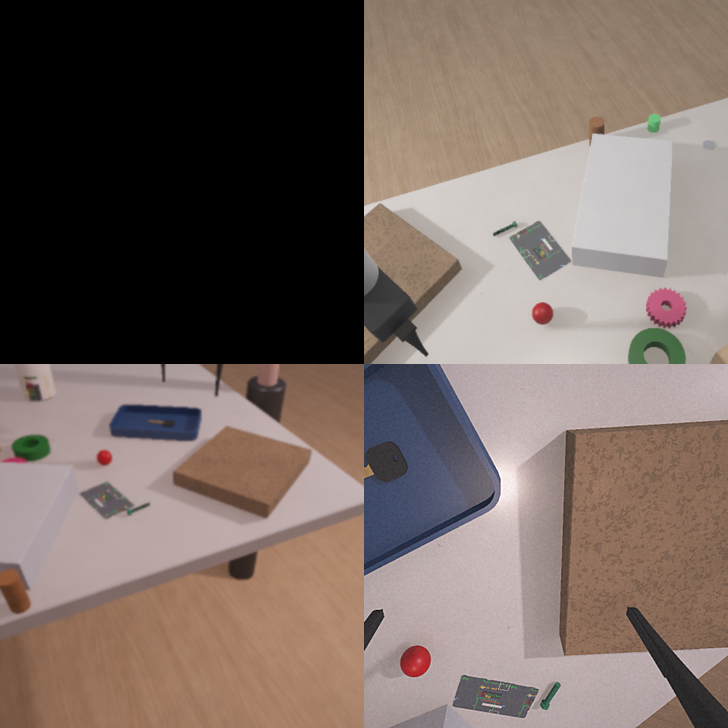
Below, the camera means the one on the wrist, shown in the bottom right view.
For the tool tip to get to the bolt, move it 4.8 cm right, 19.8 cm down and 11.0 cm forward.
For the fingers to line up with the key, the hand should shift 8.7 cm left.
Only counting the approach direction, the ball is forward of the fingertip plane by 9.0 cm.
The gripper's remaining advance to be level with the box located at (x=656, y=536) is 8.1 cm.
